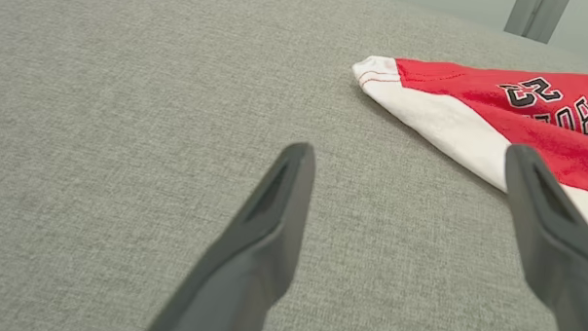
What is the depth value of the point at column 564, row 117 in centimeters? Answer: 25.1
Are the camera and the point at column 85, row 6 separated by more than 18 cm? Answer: Yep.
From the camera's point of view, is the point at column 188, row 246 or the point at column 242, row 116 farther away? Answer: point at column 242, row 116
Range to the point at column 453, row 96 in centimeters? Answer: 25.7
